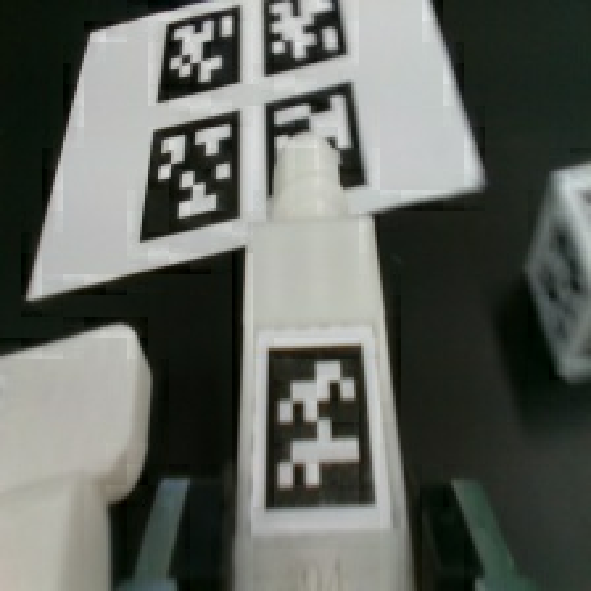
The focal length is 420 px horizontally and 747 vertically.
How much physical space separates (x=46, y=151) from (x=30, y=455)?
13.1cm

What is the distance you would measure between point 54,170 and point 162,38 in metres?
0.079

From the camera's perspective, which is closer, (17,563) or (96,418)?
(17,563)

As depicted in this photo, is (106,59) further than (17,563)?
Yes

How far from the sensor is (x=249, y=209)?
199 mm

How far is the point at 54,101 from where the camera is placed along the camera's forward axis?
251 millimetres

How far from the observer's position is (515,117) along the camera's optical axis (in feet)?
0.663

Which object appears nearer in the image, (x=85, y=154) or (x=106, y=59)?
(x=85, y=154)

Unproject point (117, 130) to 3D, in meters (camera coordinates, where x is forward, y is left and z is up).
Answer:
(0.233, 0.102, 0.050)

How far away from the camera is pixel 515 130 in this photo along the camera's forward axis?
199 mm

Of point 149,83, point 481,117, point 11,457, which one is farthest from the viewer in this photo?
point 149,83

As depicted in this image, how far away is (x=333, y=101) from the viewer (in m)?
0.221

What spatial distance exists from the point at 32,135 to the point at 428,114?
22.1 cm

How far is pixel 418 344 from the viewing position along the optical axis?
0.162m

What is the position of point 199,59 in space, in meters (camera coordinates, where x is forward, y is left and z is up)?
(0.251, 0.060, 0.078)

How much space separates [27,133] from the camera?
0.243 meters

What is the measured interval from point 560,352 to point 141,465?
0.150 m

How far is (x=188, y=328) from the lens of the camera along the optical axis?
0.583 feet

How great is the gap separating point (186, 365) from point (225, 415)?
2.3cm

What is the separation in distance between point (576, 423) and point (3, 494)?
0.189 metres

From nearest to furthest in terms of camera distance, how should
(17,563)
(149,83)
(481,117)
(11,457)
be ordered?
(17,563) < (11,457) < (481,117) < (149,83)

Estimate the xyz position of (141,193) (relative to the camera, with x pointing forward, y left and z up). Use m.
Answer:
(0.212, 0.080, 0.028)

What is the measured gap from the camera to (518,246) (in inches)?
6.84
